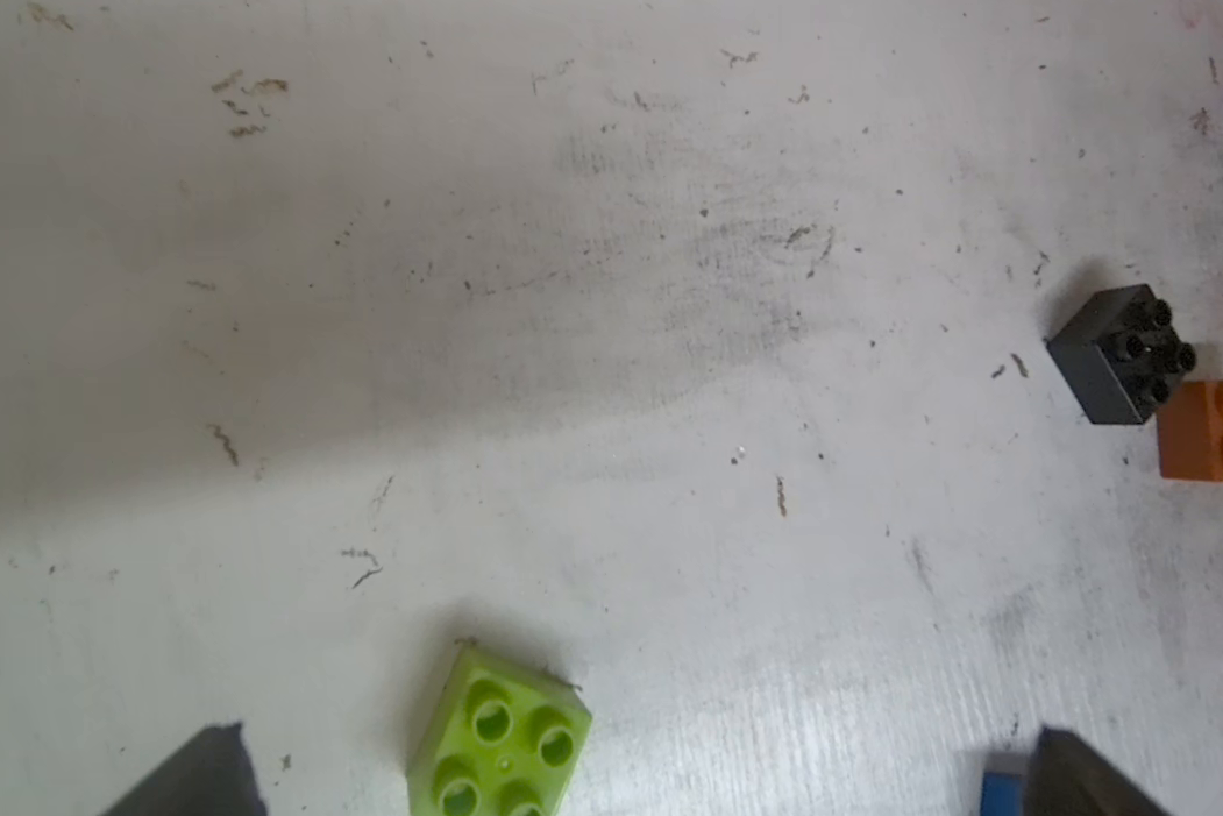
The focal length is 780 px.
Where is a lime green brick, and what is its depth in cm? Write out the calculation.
Position in the image: (499, 752)
Endpoints: (427, 724), (569, 782)
Apparent size = √((569 − 427)² + (782 − 724)²) = 153 px
True size ≈ 3.5 cm
Depth = focal length × true size / apparent size = 780 × 3.5 / 153 = 17.8 cm
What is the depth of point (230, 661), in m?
0.177
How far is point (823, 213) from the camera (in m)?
0.238
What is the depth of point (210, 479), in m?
0.179
